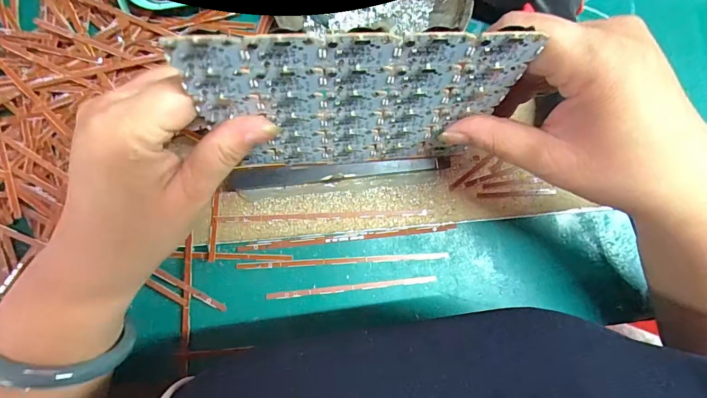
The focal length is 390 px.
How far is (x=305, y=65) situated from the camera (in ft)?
0.514

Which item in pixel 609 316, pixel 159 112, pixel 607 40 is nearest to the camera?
pixel 607 40

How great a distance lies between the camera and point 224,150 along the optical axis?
7.42 inches

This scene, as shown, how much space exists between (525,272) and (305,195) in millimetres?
171

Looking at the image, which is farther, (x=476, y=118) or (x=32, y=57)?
(x=32, y=57)

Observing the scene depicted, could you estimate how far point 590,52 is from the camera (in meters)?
0.150

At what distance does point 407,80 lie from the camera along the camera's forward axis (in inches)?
6.74

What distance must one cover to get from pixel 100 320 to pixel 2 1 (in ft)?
0.765

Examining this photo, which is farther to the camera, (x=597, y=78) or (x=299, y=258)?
(x=299, y=258)

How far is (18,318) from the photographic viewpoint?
0.178 metres

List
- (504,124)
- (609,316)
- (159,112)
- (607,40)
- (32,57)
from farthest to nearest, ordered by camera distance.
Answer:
(609,316)
(32,57)
(504,124)
(159,112)
(607,40)

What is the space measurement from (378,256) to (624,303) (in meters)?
0.185

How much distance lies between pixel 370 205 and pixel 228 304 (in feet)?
0.385

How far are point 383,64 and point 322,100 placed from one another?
3.7 cm

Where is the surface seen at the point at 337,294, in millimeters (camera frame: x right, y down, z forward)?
(-11, 67, 270)

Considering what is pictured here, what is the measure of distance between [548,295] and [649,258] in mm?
81

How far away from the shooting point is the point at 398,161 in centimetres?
25.0

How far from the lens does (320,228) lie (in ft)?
0.860

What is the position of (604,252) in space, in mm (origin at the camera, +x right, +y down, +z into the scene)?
(189, 40, 290)

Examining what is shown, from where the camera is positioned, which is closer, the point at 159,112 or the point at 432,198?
the point at 159,112

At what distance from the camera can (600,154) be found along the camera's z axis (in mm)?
165

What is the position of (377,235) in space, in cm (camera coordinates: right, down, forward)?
(1.7, 2.6, 27.4)

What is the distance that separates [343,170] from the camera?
9.77 inches
